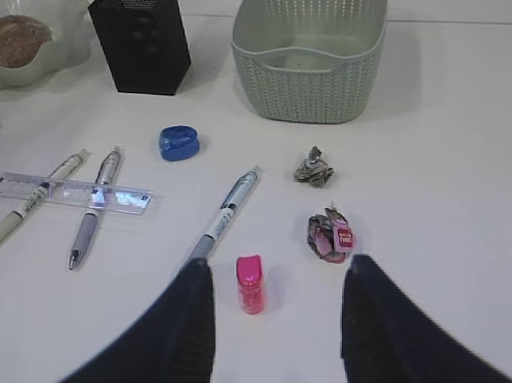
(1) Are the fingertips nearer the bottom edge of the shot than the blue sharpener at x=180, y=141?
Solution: yes
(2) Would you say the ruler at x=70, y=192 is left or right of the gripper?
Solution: left
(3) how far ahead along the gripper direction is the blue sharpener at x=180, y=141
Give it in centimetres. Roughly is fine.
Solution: 38 cm
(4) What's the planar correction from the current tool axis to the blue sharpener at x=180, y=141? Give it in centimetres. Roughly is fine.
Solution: left: 9 cm; down: 12 cm
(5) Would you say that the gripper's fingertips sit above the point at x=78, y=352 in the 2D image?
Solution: yes
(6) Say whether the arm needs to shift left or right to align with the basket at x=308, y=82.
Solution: right
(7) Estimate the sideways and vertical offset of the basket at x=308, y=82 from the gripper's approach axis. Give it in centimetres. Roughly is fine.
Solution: right: 4 cm; down: 6 cm
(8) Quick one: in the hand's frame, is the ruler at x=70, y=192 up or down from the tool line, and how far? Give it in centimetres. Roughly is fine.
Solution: down: 15 cm
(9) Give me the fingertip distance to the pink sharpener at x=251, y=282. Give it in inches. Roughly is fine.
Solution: 10 in
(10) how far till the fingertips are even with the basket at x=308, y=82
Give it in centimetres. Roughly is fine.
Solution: 38 cm
